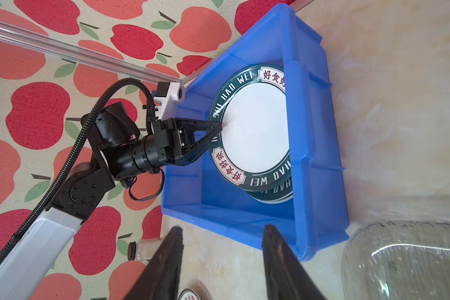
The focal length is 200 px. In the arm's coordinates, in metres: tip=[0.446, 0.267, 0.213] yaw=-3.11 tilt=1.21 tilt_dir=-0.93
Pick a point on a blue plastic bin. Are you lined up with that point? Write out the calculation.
Blue plastic bin: pixel (201, 199)
Spot straight below the gripper: (385, 223)
Gap right in the picture: about -0.372 m
Gap up in the picture: about 0.038 m
Picture right, in the arm's axes = (cos(yaw), sin(yaw)) = (cos(-3.11), sin(-3.11)) = (-1.000, -0.032)
Picture up, in the arm's axes = (-sin(yaw), cos(yaw)) = (0.032, -1.000)
Move = gap right * picture right + gap up * picture up = -0.372 * (-1.000, -0.032) + 0.038 * (0.032, -1.000) = (0.373, -0.026) m
New position = tip + move = (0.446, 0.267) + (0.373, -0.026) = (0.819, 0.241) m
Length of the move = sqrt(0.373^2 + (-0.026)^2) = 0.374 m
Lined up (within 0.02 m)? 0.374 >= 0.02, so no
